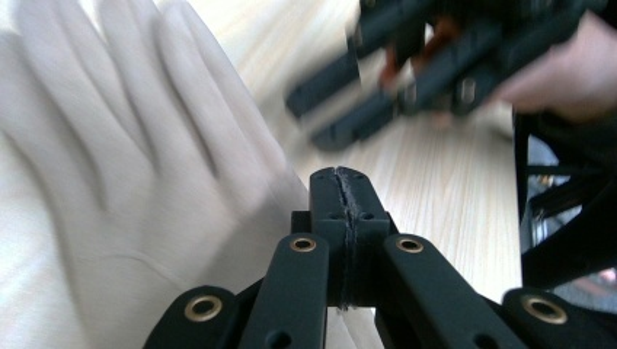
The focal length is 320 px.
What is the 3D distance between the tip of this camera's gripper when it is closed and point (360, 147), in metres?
0.098

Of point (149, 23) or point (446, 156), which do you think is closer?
point (149, 23)

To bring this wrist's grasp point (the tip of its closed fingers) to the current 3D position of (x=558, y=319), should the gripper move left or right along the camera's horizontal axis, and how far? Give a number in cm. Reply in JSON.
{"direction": "right", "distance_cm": 3.2}

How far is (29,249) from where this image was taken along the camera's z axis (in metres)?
0.112

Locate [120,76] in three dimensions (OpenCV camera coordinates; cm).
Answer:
(-9.5, -5.0, 15.9)

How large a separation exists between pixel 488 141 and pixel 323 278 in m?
0.264

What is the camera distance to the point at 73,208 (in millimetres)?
123

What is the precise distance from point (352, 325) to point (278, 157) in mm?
89

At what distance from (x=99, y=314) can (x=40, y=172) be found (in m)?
0.062

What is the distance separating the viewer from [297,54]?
0.751 ft

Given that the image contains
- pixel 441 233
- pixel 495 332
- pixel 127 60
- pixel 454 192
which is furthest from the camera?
pixel 454 192

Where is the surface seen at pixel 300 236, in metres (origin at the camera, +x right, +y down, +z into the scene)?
(-0.002, 0.015, 0.073)

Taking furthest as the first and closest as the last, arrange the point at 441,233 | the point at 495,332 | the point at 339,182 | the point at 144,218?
1. the point at 441,233
2. the point at 144,218
3. the point at 339,182
4. the point at 495,332

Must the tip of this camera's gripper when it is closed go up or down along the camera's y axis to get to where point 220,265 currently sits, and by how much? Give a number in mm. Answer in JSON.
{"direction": "down", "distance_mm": 27}

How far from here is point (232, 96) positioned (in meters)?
0.179

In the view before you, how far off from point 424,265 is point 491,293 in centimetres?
15.9

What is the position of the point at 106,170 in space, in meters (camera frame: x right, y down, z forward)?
(-0.082, -0.001, 0.128)

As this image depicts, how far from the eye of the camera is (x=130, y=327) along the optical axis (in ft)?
0.363

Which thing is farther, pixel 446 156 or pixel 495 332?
pixel 446 156

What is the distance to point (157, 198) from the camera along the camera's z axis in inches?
5.27

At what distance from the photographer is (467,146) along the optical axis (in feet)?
0.834

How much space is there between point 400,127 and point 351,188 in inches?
6.01

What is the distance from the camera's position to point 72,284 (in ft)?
0.366

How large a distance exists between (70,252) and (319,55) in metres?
0.196

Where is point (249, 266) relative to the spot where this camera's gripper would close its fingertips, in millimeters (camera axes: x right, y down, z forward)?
(-33, 29, 8)

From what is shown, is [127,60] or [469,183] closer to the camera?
[127,60]

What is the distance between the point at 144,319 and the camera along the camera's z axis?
10.4cm
